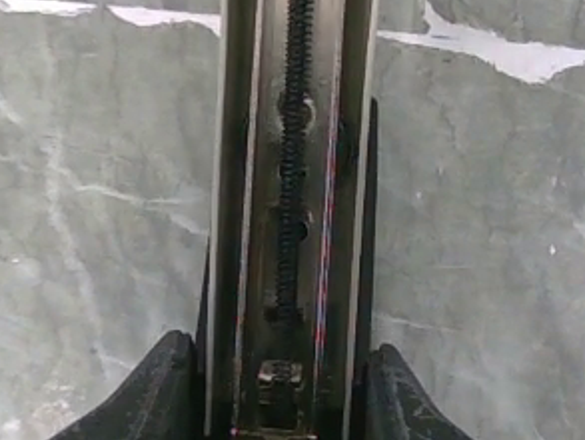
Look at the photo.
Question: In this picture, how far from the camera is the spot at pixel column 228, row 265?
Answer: Approx. 124 mm.

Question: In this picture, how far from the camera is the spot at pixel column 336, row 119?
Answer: Approx. 121 mm.

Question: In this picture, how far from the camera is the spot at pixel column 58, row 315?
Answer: Approx. 171 mm.

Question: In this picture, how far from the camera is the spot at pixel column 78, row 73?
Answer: Approx. 163 mm.

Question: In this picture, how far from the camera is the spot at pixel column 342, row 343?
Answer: Approx. 126 mm.

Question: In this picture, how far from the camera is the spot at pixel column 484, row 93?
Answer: Approx. 153 mm.

